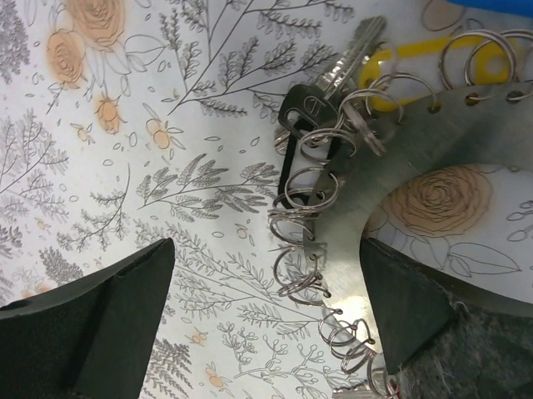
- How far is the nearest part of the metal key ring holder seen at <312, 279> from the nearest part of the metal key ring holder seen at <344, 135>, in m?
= 0.05
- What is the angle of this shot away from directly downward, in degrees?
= 35
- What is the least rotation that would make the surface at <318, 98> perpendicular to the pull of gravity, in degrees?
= 16
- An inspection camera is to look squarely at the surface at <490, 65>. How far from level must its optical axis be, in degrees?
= 84
